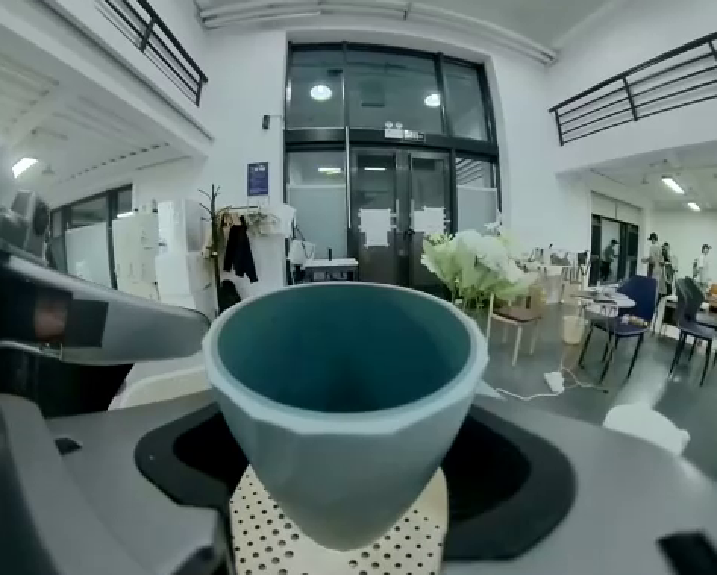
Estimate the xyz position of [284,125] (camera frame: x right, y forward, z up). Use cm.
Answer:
(-104.5, 273.9, 230.9)

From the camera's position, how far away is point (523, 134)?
9.528 ft

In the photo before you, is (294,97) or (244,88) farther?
(294,97)

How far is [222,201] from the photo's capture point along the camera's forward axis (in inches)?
106.21

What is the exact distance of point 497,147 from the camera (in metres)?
3.182

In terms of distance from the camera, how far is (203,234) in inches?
106.09

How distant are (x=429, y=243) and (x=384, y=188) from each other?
3.219 meters

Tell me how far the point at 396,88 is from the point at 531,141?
2429 mm

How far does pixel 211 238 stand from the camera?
245.1 cm

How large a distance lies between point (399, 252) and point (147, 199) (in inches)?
155.00

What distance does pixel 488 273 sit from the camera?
0.969 feet

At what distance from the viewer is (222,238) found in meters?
2.661

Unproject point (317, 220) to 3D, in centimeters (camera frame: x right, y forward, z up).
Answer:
(-59.4, 321.5, 97.2)

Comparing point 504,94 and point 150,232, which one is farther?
point 504,94

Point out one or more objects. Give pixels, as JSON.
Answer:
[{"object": "blue cup", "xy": [343, 395]}]

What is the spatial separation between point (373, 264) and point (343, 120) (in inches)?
89.18

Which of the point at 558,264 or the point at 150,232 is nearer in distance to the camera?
the point at 150,232

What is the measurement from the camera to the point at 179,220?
2291 mm
